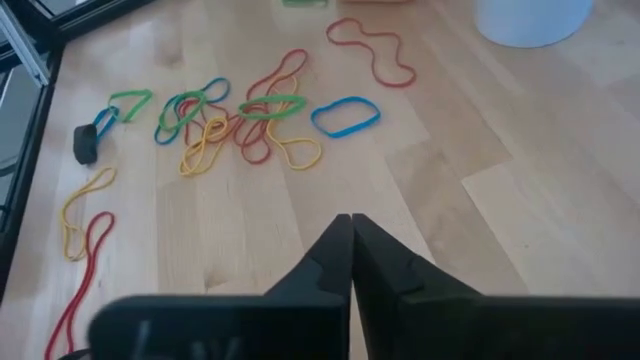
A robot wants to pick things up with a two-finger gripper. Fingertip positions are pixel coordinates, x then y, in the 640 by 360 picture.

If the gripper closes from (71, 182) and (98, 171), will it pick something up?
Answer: No

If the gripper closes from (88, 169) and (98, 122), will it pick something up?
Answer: Yes

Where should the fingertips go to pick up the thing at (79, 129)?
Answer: [[85, 174], [95, 120]]

